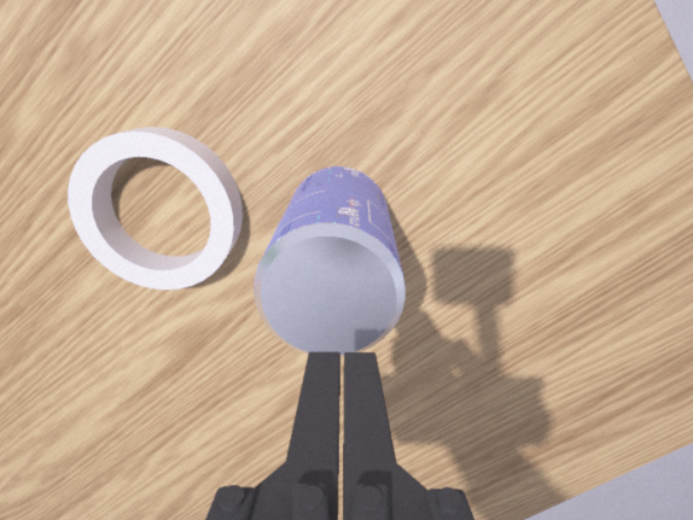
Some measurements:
Prompt: Which is closer to the camera if you compare the can @ [332, 267] and the point at [630, 12]?
Response: the can @ [332, 267]

Prompt: Which is closest to the camera between the point at [609, 391] and the point at [427, 27]?
Response: the point at [427, 27]

Prompt: Now find how far the can @ [332, 267] is from the point at [260, 249].
Response: 14.2 centimetres

